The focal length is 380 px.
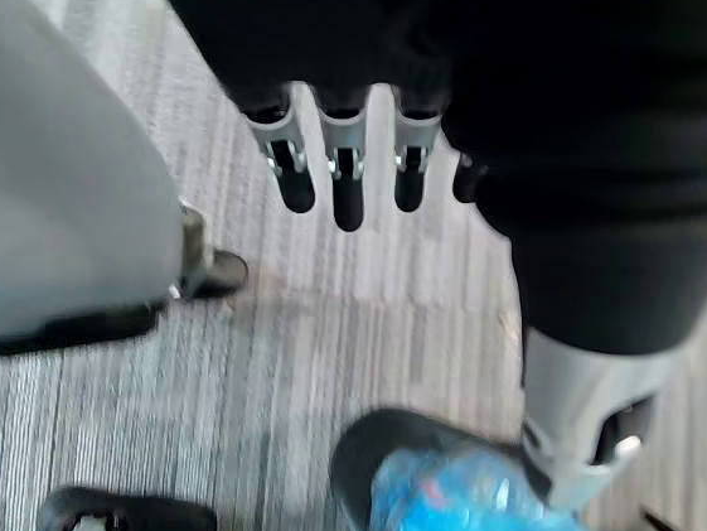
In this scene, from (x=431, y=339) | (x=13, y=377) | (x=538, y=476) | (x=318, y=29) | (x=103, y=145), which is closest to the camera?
(x=318, y=29)

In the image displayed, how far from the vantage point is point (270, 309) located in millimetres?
519

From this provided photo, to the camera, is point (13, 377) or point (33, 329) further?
point (13, 377)

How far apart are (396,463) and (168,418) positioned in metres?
0.284

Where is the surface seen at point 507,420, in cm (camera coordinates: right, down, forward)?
(26.3, 26.3, 61.6)

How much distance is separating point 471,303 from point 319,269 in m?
0.264

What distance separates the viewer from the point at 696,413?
791 mm

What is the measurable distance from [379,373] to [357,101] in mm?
501

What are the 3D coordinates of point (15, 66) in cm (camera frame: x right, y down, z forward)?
(-8.2, -4.9, 10.1)

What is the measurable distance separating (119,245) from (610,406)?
170 mm

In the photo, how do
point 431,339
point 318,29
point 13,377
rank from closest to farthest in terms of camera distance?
point 318,29
point 13,377
point 431,339

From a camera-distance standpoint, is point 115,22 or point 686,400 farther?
point 686,400

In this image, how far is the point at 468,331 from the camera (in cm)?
61.2

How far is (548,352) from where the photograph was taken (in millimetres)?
67

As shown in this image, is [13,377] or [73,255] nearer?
[73,255]

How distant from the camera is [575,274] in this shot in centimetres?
5.4

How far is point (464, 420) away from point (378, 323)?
0.216 meters

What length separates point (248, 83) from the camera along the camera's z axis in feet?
0.283

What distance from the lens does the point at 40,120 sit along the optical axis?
111 mm

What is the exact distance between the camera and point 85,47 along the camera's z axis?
19.17 inches

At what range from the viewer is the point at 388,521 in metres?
0.306

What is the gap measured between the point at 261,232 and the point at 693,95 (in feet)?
1.686

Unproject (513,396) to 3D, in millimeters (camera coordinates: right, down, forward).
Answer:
(277, 226, 626)
